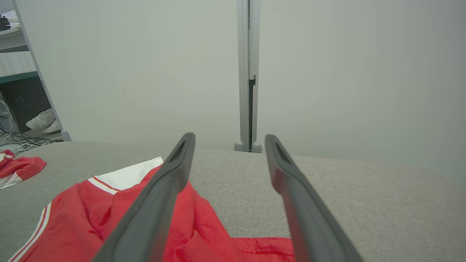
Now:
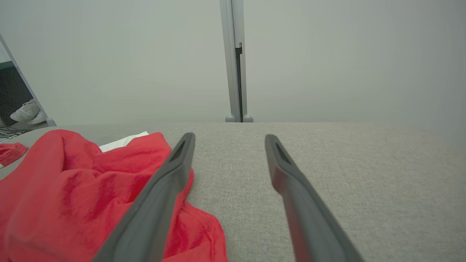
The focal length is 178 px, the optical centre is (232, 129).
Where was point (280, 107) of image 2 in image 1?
[289, 137]
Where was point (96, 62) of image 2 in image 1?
[117, 82]
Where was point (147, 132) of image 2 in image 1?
[162, 158]
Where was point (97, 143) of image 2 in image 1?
[114, 164]
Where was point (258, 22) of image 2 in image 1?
[272, 58]
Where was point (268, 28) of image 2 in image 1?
[282, 64]
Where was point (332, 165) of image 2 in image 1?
[344, 207]
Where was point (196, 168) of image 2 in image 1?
[209, 201]
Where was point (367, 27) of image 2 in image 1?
[376, 68]
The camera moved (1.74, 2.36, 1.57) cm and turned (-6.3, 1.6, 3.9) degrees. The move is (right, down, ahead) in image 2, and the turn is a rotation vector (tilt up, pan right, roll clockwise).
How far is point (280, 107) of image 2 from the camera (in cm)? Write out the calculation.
Same point in image 1: (289, 137)
Lens distortion: small
Without the rotation = (289, 137) rotated by (6.3, -1.6, -3.9) degrees = (283, 114)
Shift in y = 114 − 107 = 7 px, too small to triangulate
Depth ≈ 64.7 cm
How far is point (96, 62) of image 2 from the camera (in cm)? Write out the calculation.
Same point in image 1: (117, 82)
Lens distortion: small
Without the rotation = (117, 82) rotated by (6.3, -1.6, -3.9) degrees = (102, 68)
Shift in x = 102 − 96 = 6 px, too small to triangulate
Depth ≈ 67.2 cm
